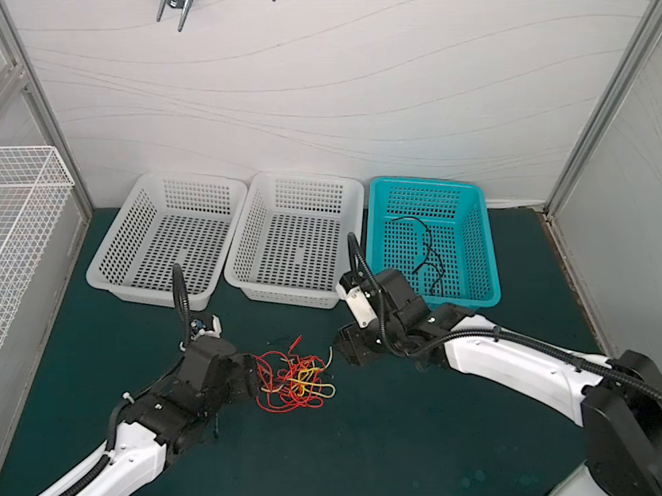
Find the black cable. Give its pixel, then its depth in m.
(431, 251), 1.159 m
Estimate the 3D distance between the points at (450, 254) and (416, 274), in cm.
10.6
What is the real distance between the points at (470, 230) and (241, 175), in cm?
56.0
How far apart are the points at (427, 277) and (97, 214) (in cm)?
83.8
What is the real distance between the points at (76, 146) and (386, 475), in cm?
95.7
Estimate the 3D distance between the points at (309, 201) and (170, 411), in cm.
70.6
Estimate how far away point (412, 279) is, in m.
1.11
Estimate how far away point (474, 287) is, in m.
1.05
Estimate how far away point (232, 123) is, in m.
1.08
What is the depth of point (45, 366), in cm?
97.9
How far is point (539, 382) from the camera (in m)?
0.53
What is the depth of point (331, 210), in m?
1.22
